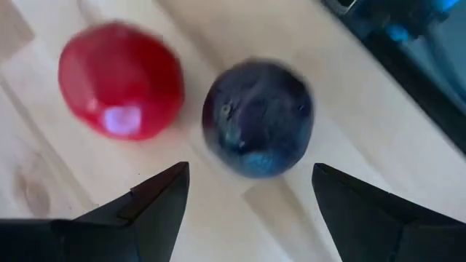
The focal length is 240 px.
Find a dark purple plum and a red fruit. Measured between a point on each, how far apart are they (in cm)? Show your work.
Dark purple plum: pixel (256, 116), depth ≈ 11.0 cm
Red fruit: pixel (119, 80), depth ≈ 11.3 cm
Offset in the image plane ≈ 6.8 cm
Depth offset = 11.3 − 11.0 = 0.3 cm
Total distance = √(offset in the image plane² + depth offset²) = √(6.8² + 0.3²) = 6.8 cm
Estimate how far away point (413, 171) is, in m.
0.159
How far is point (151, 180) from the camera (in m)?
0.084
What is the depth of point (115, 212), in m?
0.062
